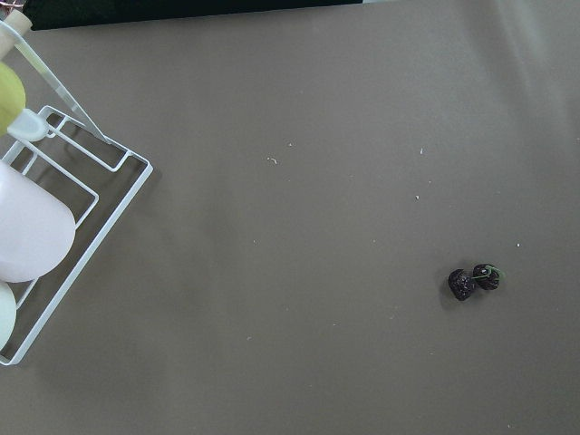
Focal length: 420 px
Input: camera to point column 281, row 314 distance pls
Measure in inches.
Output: Approximately 16.4 in
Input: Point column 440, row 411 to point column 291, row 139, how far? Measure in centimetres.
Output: Approximately 31.4 cm
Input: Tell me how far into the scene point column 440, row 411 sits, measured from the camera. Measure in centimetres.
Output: Approximately 40.2 cm
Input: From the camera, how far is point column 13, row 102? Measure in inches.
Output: Approximately 14.1 in
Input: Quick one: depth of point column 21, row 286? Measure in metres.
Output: Approximately 0.405 m
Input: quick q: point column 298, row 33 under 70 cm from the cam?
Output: Yes
